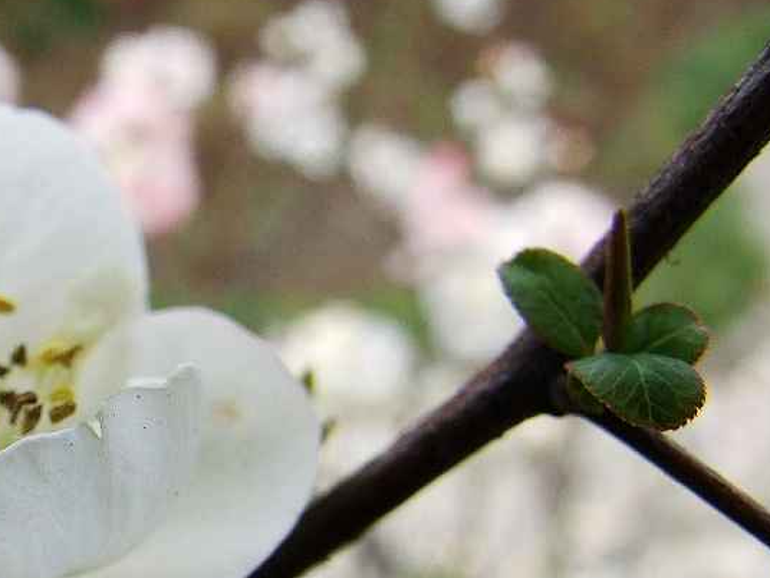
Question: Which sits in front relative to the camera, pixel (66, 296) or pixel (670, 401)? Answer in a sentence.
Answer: It looks like pixel (670, 401) is nearer.

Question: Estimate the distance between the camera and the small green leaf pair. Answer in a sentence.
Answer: It's about 10.1 centimeters away.

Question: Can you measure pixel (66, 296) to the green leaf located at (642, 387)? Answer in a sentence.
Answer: The distance is about 4.0 centimeters.

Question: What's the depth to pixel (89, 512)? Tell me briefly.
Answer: About 9.8 centimeters.

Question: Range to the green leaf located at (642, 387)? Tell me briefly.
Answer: Maybe 9.5 centimeters.

